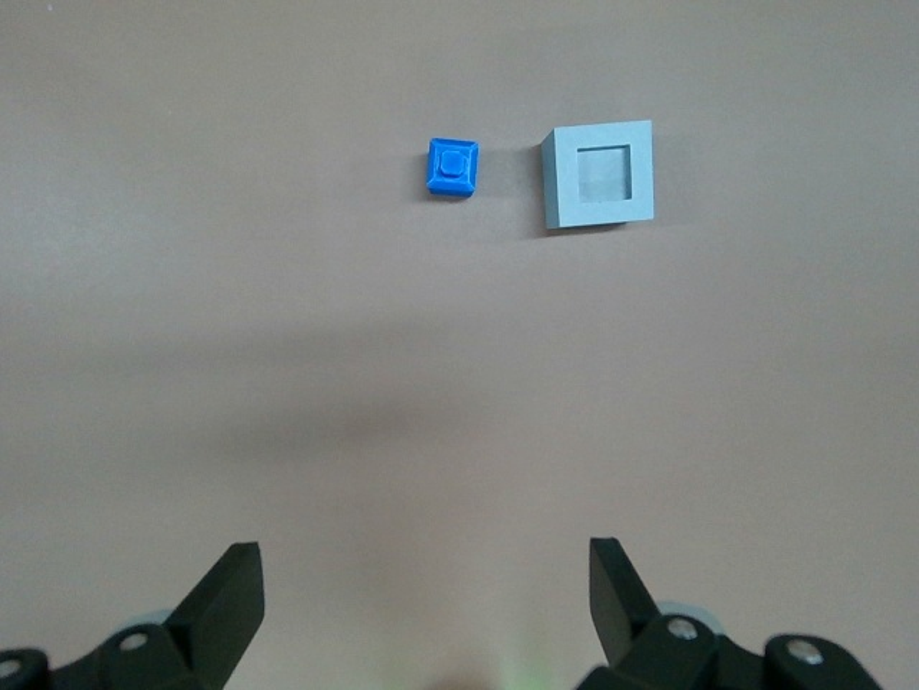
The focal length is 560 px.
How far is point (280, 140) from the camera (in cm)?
57.7
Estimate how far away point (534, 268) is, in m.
0.604
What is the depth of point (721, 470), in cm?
64.7
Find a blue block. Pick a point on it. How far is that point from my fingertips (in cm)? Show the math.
Where the fingertips would meet: pixel (431, 536), depth ≈ 15.5 cm
Blue block: pixel (598, 166), depth ≈ 51.9 cm
Forward = object depth − fingertip depth = 51.9 − 15.5 = 36.4 cm
Right of the fingertips ≈ 13.4 cm
Down from the fingertips ≈ -22.2 cm
Straight-line distance = √(forward² + right² + down²) = √(36.4² + 13.4² + (-22.2)²) = 44.7 cm
